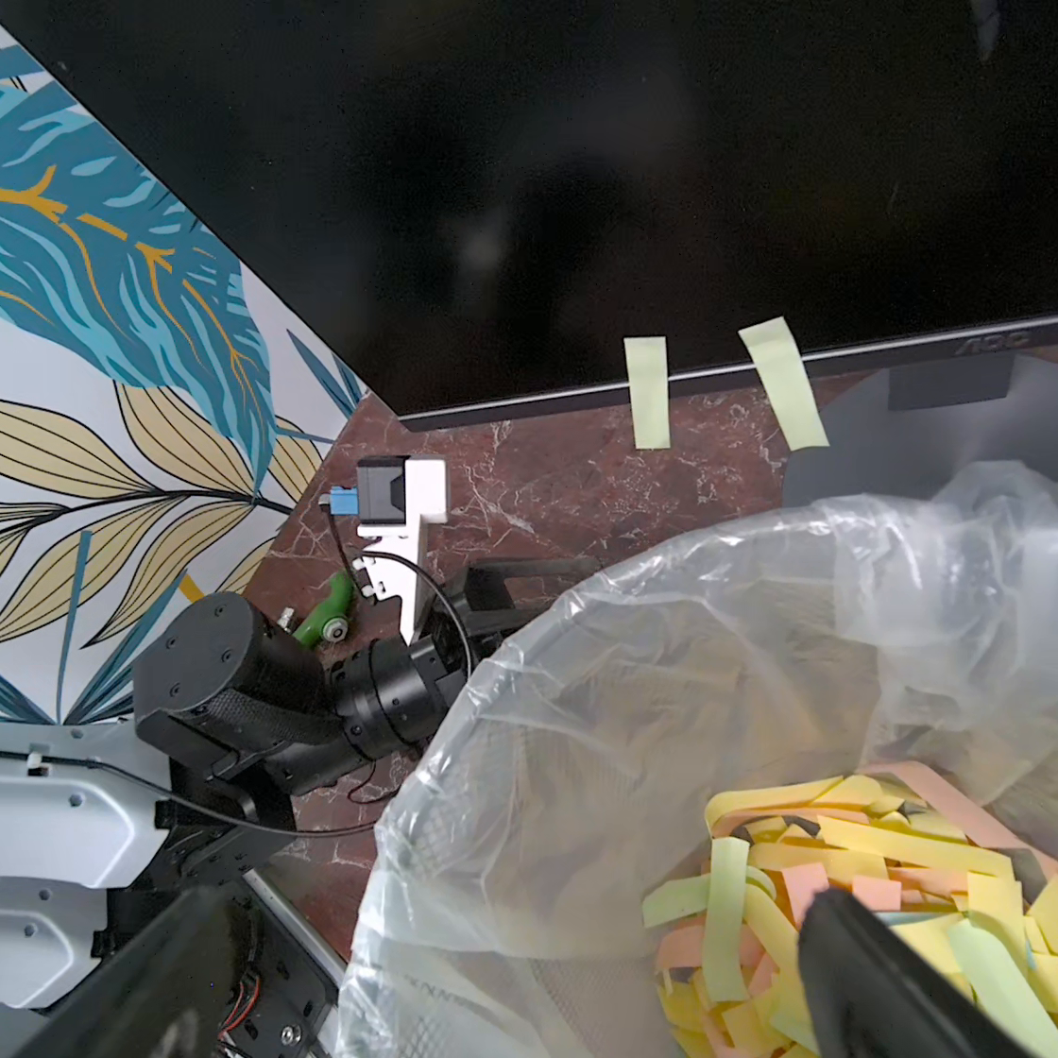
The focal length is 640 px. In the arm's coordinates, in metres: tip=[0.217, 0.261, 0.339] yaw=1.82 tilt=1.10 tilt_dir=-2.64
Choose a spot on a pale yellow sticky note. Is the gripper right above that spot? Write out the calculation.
Pale yellow sticky note: pixel (769, 340)
Where the gripper would land: (766, 978)
Gap right in the picture ≈ 0.066 m
Gap up in the picture ≈ 0.223 m
Picture right, in the arm's axes = (cos(yaw), sin(yaw)) = (cos(1.82), sin(1.82)) = (-0.247, 0.969)
Picture up, in the arm's axes = (-sin(yaw), cos(yaw)) = (-0.969, -0.247)
Move = gap right × picture right + gap up × picture up = 0.066 × (-0.247, 0.969) + 0.223 × (-0.969, -0.247) = (-0.232, 0.009) m
New position = tip + move = (0.217, 0.261) + (-0.232, 0.009) = (-0.015, 0.270) m
Length of the move = √((-0.232)² + 0.009²) = 0.232 m
Lined up (within 0.02 m)? 0.232 ≥ 0.02, so no
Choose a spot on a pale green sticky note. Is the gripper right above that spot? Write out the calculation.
Pale green sticky note: pixel (643, 351)
Where the gripper would land: (766, 978)
Gap right in the picture ≈ 0.012 m (as if seen from straight overhead; perspective puts the point's pixel left of the landing spot)
Gap up in the picture ≈ 0.236 m
Picture right, in the arm's axes = (cos(yaw), sin(yaw)) = (cos(1.82), sin(1.82)) = (-0.247, 0.969)
Picture up, in the arm's axes = (-sin(yaw), cos(yaw)) = (-0.969, -0.247)
Move = gap right × picture right + gap up × picture up = 0.012 × (-0.247, 0.969) + 0.236 × (-0.969, -0.247) = (-0.232, -0.047) m
New position = tip + move = (0.217, 0.261) + (-0.232, -0.047) = (-0.015, 0.214) m
Length of the move = √((-0.232)² + (-0.047)²) = 0.237 m
Lined up (within 0.02 m)? 0.237 ≥ 0.02, so no
